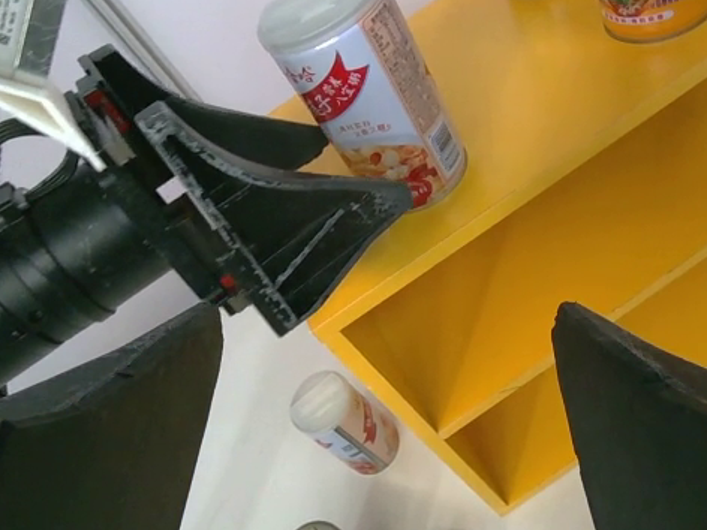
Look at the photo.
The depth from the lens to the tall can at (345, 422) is 0.57 m.
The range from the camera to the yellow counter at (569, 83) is 0.34 m.
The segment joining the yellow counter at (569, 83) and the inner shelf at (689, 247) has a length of 0.17 m.
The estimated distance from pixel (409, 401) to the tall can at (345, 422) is 0.19 m.
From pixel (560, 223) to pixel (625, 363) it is 0.40 m.
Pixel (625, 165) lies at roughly 0.48 m from the camera.
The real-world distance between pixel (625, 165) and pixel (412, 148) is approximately 0.27 m.
